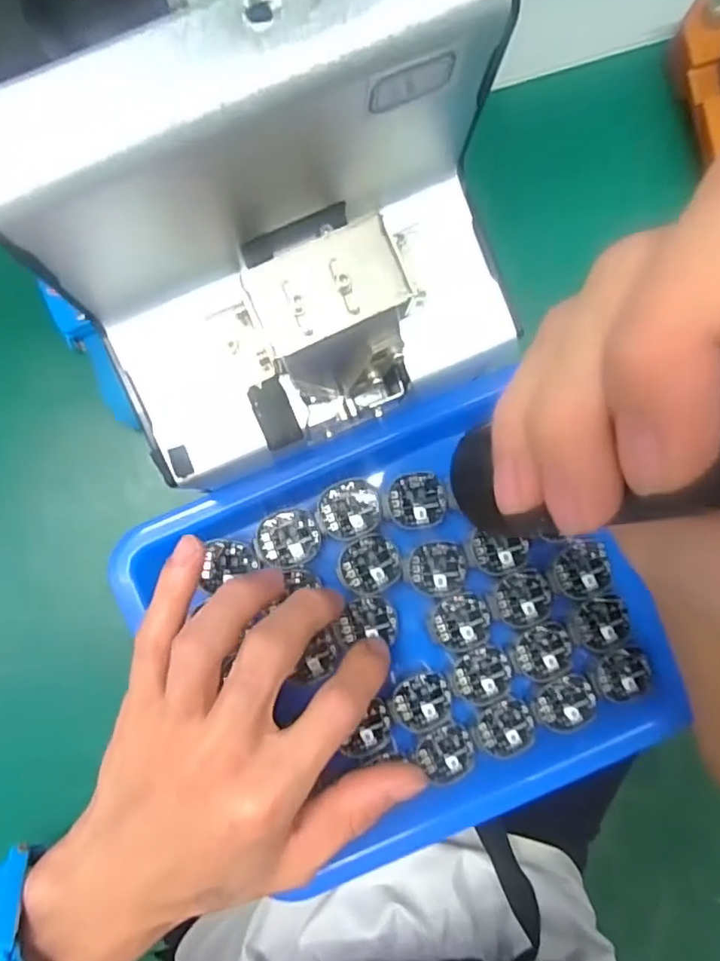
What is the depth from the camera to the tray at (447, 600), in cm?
25.9
